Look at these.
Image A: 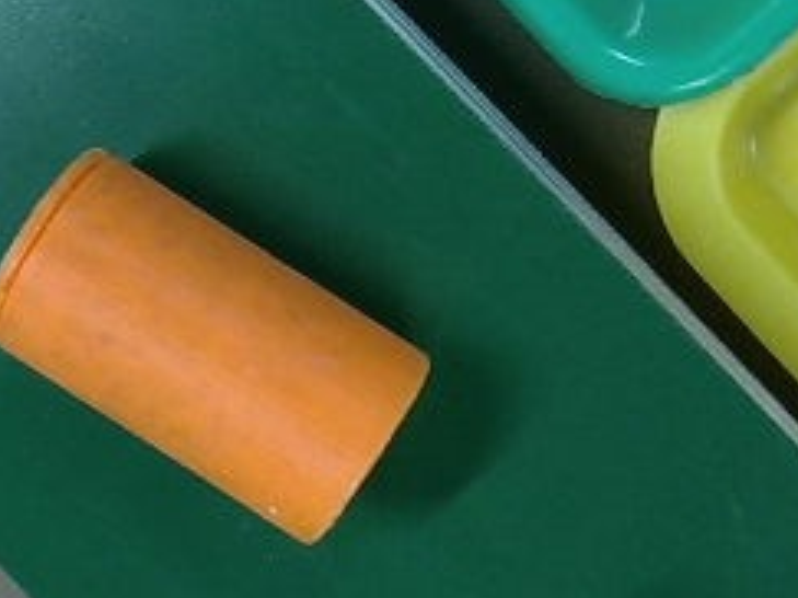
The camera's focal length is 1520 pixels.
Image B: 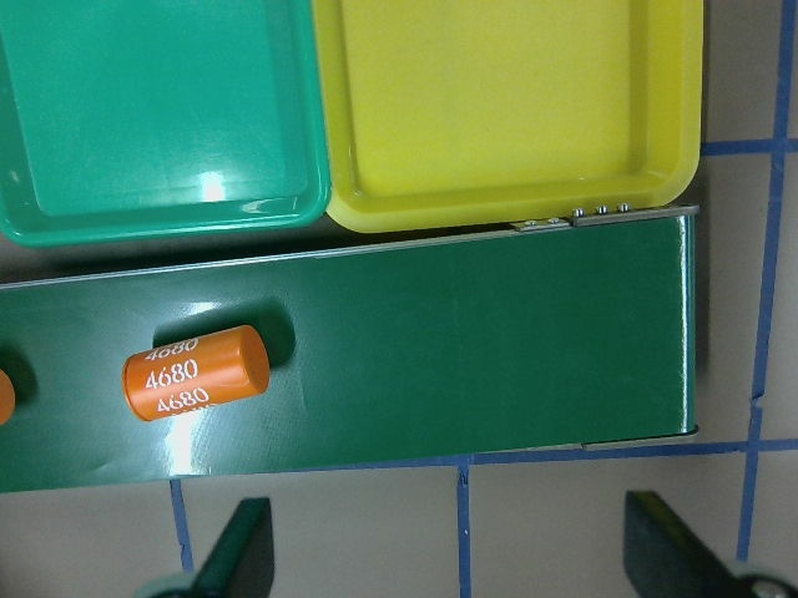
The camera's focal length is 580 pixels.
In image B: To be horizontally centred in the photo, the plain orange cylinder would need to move right.
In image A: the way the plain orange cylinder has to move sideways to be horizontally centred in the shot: right.
